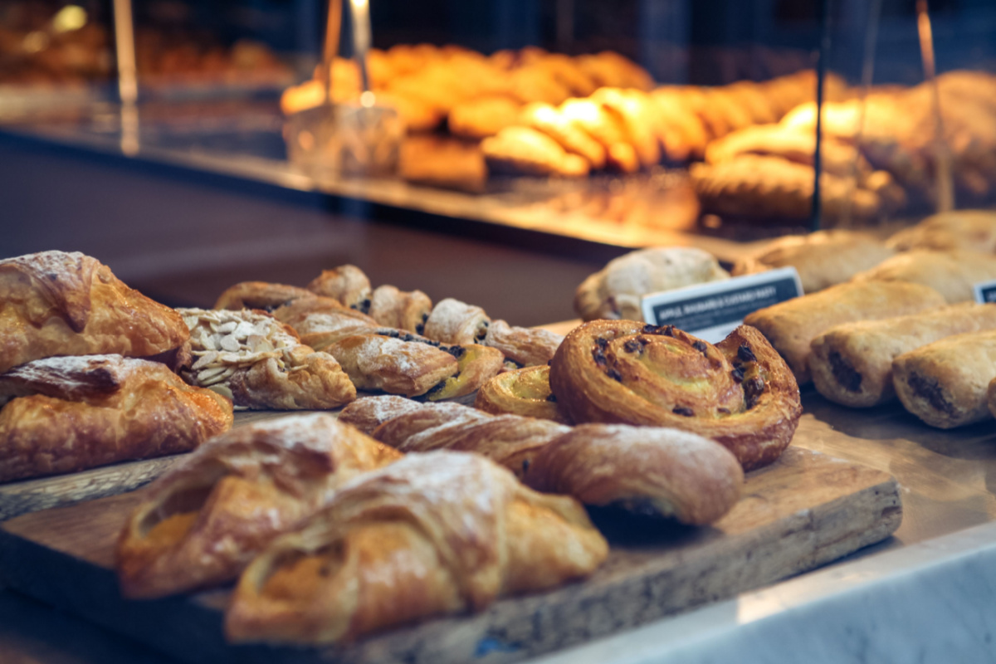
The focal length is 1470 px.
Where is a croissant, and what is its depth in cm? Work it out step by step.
Pixel: (410, 554)
Edge pixels: (231, 602), (583, 512)
Span in pixels = sqrt((583 - 231)^2 + (602 - 512)^2) = 363 px
True span ≈ 12.5 cm
Distance from the camera = focal length * true span / span in pixels = 1470 * 12.5 / 363 = 50.6 cm
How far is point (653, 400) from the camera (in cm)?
62.7
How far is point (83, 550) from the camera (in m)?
0.567
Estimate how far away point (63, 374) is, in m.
0.622
